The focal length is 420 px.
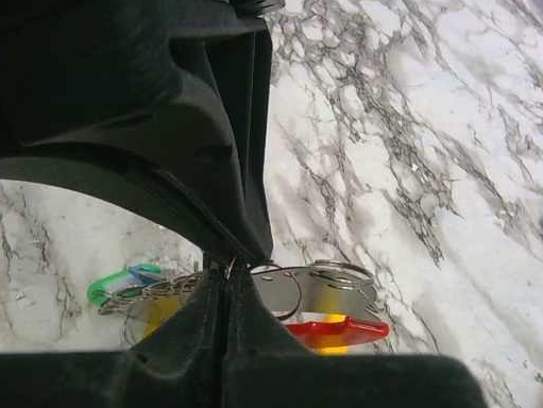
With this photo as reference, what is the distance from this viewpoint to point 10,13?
0.148 ft

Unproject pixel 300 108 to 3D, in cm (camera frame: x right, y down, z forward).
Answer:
(2.5, -8.3, 37.2)

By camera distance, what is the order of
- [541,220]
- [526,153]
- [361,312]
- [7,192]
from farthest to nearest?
[526,153], [541,220], [7,192], [361,312]

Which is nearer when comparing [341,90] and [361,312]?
[361,312]

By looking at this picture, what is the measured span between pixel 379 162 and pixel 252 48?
0.27 metres

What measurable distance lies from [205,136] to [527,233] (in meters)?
0.38

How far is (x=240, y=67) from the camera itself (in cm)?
11.6

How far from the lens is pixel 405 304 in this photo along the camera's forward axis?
302mm

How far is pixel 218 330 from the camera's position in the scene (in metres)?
0.09

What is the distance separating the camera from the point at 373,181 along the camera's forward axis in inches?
13.89

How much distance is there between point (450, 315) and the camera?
308mm

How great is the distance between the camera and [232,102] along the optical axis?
12.0cm

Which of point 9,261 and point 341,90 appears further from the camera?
point 341,90

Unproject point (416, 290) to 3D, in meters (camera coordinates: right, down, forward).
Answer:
(0.107, 0.064, 0.310)

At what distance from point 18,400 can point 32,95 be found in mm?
35

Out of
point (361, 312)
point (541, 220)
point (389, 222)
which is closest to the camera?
point (361, 312)

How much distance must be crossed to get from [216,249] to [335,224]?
19.9 centimetres

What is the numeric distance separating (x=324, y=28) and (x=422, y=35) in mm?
119

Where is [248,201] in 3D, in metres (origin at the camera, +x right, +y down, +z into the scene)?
(-0.008, -0.001, 0.136)

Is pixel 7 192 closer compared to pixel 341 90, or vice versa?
pixel 7 192

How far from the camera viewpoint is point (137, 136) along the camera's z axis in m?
0.07

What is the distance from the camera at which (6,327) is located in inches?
8.90

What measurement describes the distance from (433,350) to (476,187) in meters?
0.16
